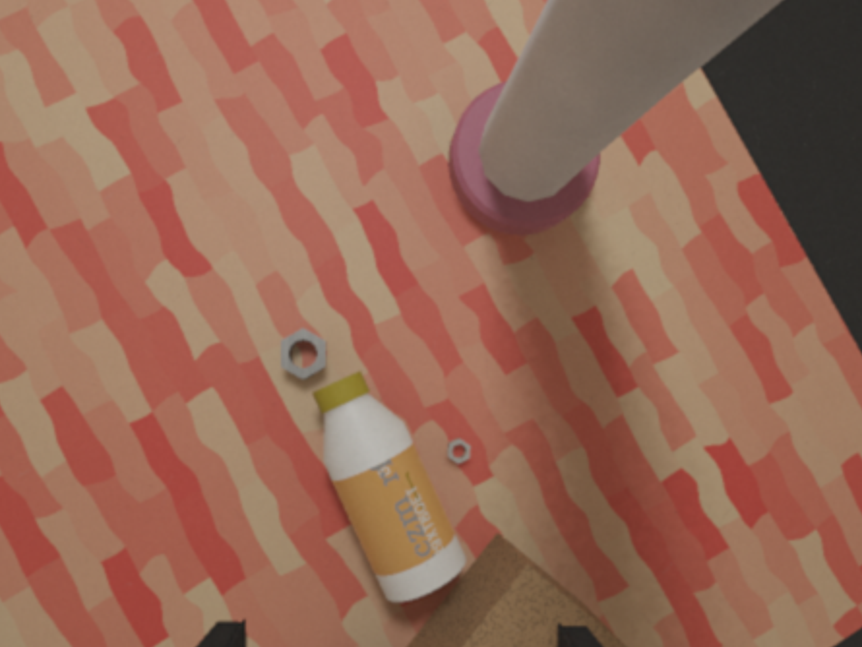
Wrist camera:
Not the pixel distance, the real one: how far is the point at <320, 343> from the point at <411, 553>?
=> 12.6 cm
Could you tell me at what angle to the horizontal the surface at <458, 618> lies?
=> 90 deg
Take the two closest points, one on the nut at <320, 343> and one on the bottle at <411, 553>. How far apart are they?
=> 1.0 cm
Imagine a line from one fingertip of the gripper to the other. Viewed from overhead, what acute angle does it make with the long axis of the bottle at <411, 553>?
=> 64 deg
